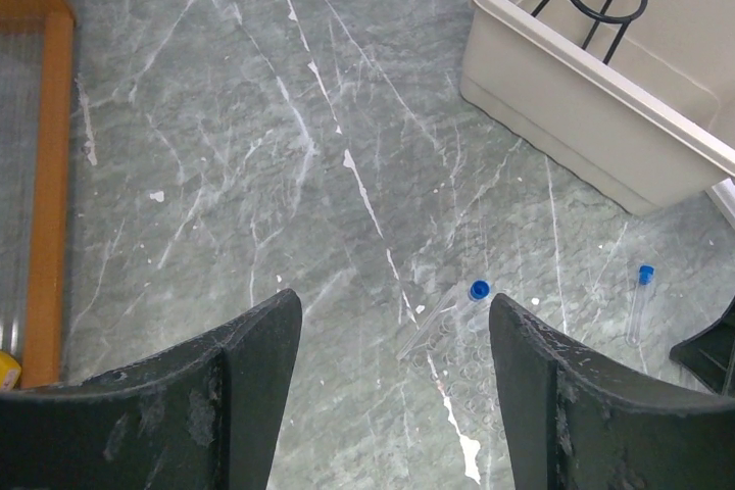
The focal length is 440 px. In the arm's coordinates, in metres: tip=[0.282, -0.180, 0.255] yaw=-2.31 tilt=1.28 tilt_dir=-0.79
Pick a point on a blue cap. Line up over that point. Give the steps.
Blue cap: at (646, 271)
Going straight down, the gripper lands at: (356, 376)
Offset right in the picture ≈ 0.283 m
Offset up in the picture ≈ 0.109 m
Picture right, in the arm's axes = (cos(yaw), sin(yaw)) = (cos(-2.31), sin(-2.31)) = (-0.674, -0.739)
Picture up, in the arm's axes = (-sin(yaw), cos(yaw)) = (0.739, -0.674)
Move = offset right × picture right + offset up × picture up = 0.283 × (-0.674, -0.739) + 0.109 × (0.739, -0.674) = (-0.110, -0.283) m
Goal = tip + move = (0.282, -0.180) + (-0.110, -0.283) = (0.172, -0.463) m
Distance to move = √((-0.110)² + (-0.283)²) = 0.304 m
Already lined up (within 0.02 m)? 0.304 ≥ 0.02, so no
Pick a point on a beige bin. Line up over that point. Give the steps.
Beige bin: at (670, 119)
Going straight down, the gripper lands at: (356, 376)
Offset right in the picture ≈ 0.219 m
Offset up in the picture ≈ 0.179 m
Picture right, in the arm's axes = (cos(yaw), sin(yaw)) = (cos(-2.31), sin(-2.31)) = (-0.674, -0.739)
Picture up, in the arm's axes = (-sin(yaw), cos(yaw)) = (0.739, -0.674)
Move = offset right × picture right + offset up × picture up = 0.219 × (-0.674, -0.739) + 0.179 × (0.739, -0.674) = (-0.015, -0.282) m
Goal = tip + move = (0.282, -0.180) + (-0.015, -0.282) = (0.267, -0.462) m
Distance to move = √((-0.015)² + (-0.282)²) = 0.282 m
Already lined up (within 0.02 m)? 0.282 ≥ 0.02, so no
